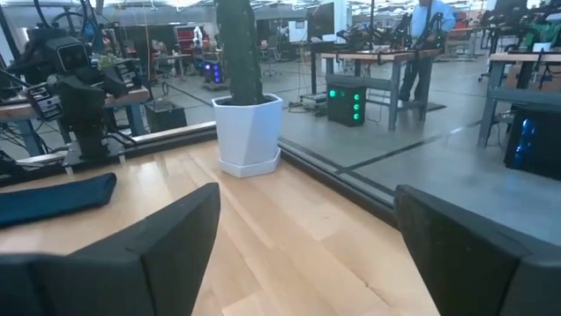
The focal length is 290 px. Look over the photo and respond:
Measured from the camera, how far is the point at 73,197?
496 millimetres

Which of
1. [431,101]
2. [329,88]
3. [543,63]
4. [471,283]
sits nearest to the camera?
[471,283]

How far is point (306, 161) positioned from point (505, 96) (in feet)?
8.135

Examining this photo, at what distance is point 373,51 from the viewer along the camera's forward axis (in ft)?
8.242

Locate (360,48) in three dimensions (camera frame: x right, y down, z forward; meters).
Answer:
(0.775, -1.066, 2.790)

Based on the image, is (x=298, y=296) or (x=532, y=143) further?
(x=532, y=143)

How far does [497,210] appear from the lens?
5.718 feet

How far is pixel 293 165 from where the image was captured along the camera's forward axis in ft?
1.919

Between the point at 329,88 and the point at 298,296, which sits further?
the point at 329,88

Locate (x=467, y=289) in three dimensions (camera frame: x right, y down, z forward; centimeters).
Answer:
(4.7, 3.3, 7.1)

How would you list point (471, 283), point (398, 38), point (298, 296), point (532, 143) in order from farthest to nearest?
point (398, 38)
point (532, 143)
point (298, 296)
point (471, 283)

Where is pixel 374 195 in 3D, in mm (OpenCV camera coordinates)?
(141, 56, 431)

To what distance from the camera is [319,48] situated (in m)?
3.118

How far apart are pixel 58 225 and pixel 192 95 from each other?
3.726m

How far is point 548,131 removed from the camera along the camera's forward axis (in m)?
2.026

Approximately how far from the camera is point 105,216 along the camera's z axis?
46.0cm

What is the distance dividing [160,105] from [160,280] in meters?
2.518

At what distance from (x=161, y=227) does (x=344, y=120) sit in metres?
3.402

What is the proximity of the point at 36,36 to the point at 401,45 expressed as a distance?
2.851 metres

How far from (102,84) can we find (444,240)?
0.604 m

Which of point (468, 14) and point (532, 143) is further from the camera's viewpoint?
point (468, 14)

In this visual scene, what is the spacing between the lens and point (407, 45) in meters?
2.757

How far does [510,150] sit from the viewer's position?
87.95 inches
